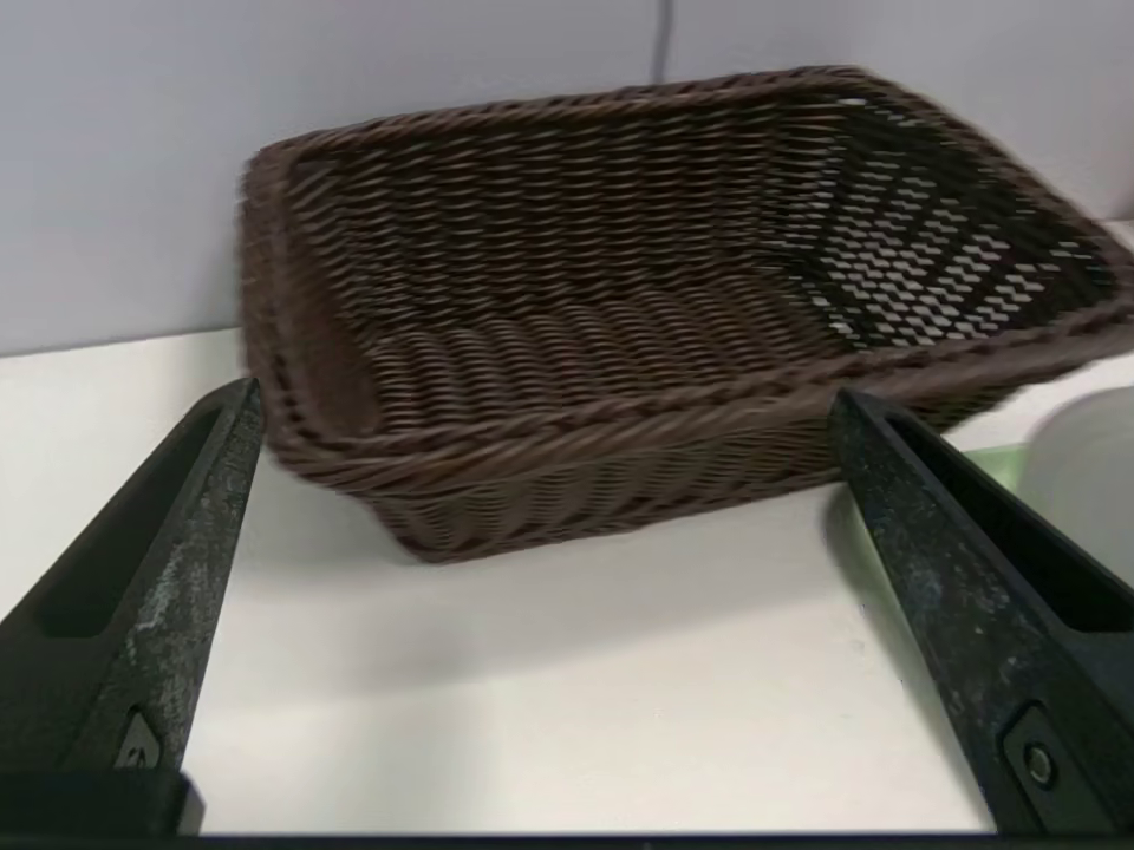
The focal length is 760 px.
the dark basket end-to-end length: 292 mm
